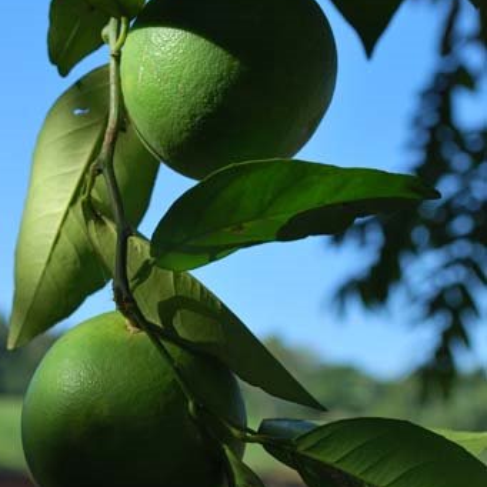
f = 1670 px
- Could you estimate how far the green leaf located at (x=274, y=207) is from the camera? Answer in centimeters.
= 51.3
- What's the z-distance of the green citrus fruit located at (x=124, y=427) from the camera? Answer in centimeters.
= 54.4
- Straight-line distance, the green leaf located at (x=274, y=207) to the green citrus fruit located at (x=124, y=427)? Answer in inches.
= 3.6
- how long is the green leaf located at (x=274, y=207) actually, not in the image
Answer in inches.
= 3.2
